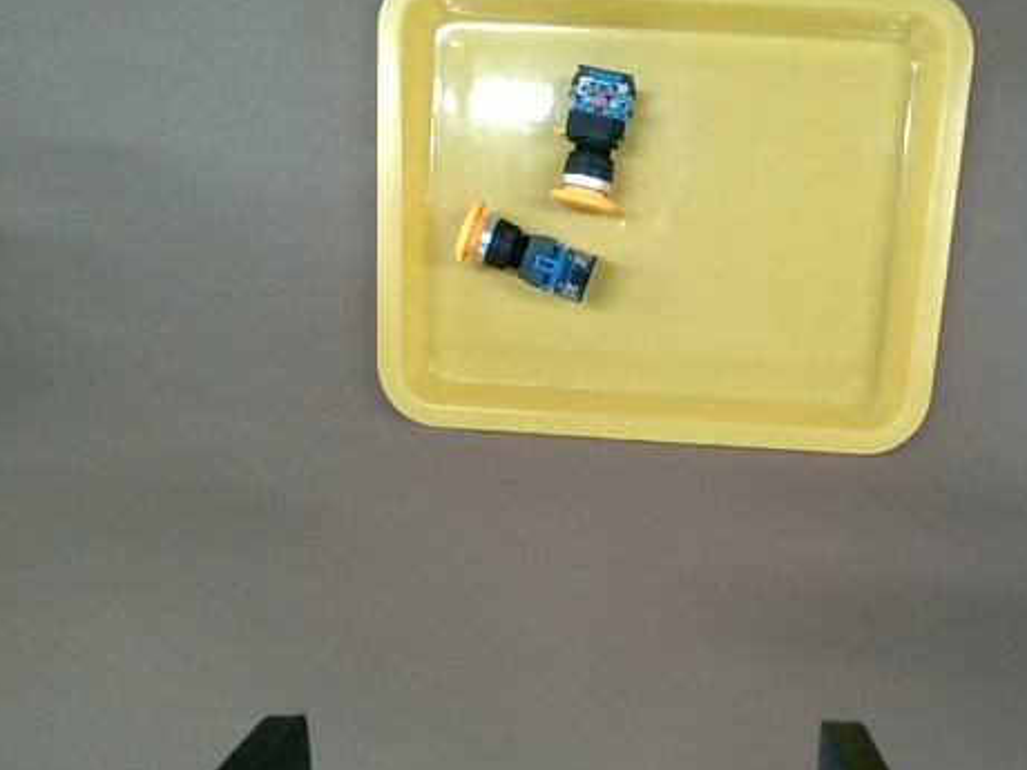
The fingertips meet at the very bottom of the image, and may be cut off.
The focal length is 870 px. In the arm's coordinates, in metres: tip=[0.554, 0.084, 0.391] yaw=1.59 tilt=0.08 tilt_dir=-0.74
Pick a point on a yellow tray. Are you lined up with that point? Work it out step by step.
Yellow tray: pixel (762, 311)
Where the gripper would land: (640, 417)
Error right in the image ≈ 0.075 m
Error up in the image ≈ 0.064 m
Image right, in the arm's axes = (cos(yaw), sin(yaw)) = (cos(1.59), sin(1.59)) = (-0.019, 1.000)
Image up, in the arm's axes = (-sin(yaw), cos(yaw)) = (-1.000, -0.019)
Move = error right * image right + error up * image up = 0.075 * (-0.019, 1.000) + 0.064 * (-1.000, -0.019) = (-0.065, 0.074) m
Target = tip + move = (0.554, 0.084) + (-0.065, 0.074) = (0.489, 0.158) m
Length of the move = sqrt((-0.065)^2 + 0.074^2) = 0.098 m
Lined up (within 0.02 m)? 0.098 >= 0.02, so no
